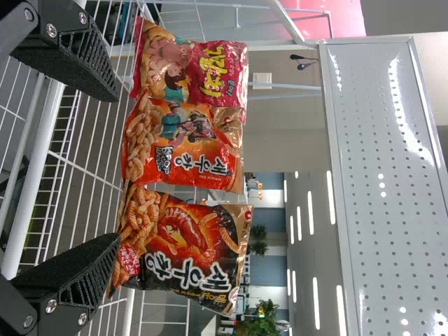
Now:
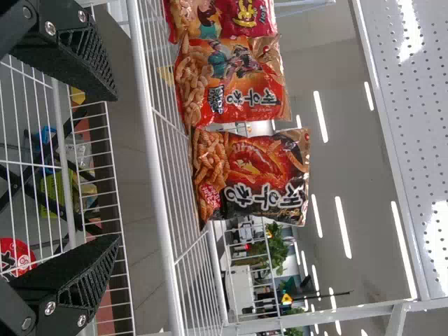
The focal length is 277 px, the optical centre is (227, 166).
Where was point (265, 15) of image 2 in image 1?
moved
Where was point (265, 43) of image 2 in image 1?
moved
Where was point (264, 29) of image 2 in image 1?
moved
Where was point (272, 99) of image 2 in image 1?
moved
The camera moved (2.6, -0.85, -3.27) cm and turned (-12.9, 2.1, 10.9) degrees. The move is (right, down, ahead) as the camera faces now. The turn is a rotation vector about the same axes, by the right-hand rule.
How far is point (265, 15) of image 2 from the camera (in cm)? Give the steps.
In image 1: it moved, so can't triangulate
Depth ≈ 10.5 cm
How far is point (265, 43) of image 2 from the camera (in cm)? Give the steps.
In image 1: it moved, so can't triangulate
Depth ≈ 10.5 cm
